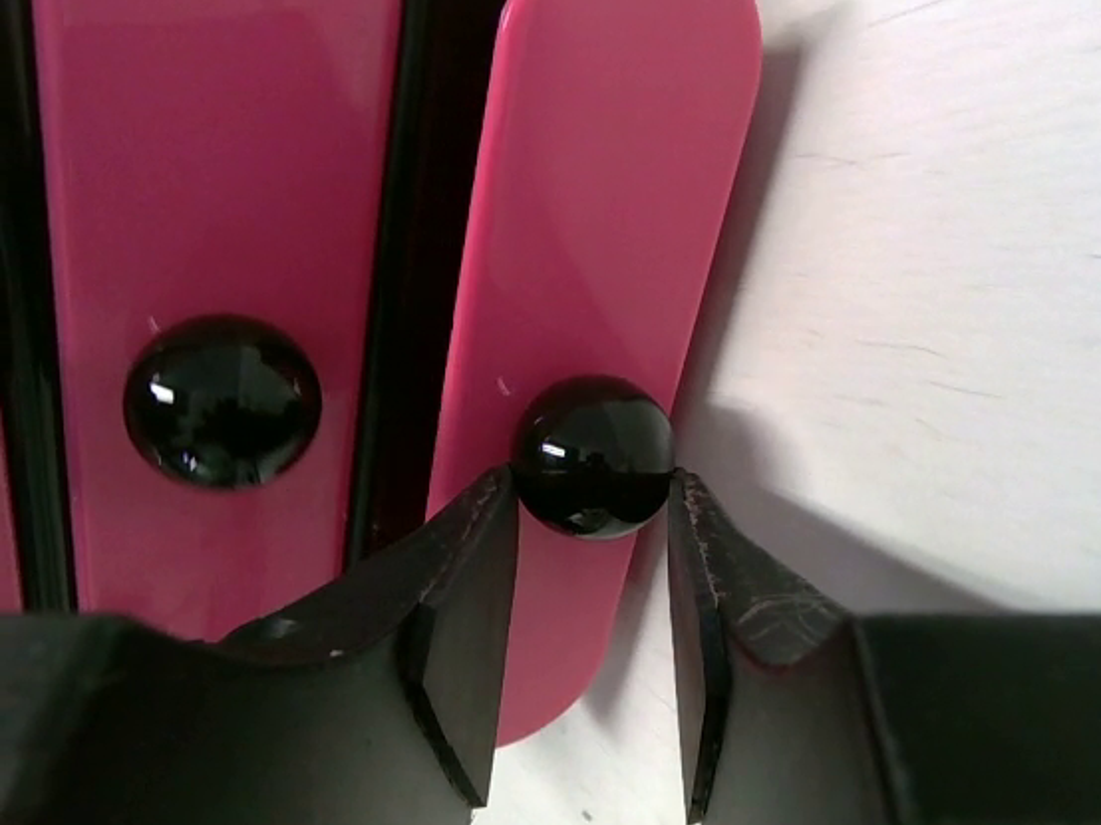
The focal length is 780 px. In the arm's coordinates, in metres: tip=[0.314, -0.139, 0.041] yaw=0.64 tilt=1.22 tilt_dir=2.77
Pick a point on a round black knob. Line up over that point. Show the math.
Round black knob: pixel (223, 398)
Spot straight below the gripper: (592, 488)
Error right in the picture ≈ -0.010 m
Error up in the picture ≈ 0.016 m
Picture right, in the arm's axes = (cos(yaw), sin(yaw)) = (cos(0.64), sin(0.64)) = (0.802, 0.597)
Picture up, in the arm's axes = (-sin(yaw), cos(yaw)) = (-0.597, 0.802)
Move = error right × picture right + error up × picture up = -0.010 × (0.802, 0.597) + 0.016 × (-0.597, 0.802) = (-0.018, 0.007) m
New position = tip + move = (0.314, -0.139) + (-0.018, 0.007) = (0.296, -0.132) m
Length of the move = √((-0.018)² + 0.007²) = 0.019 m
Already lined up (within 0.02 m)? 0.019 < 0.02, so yes
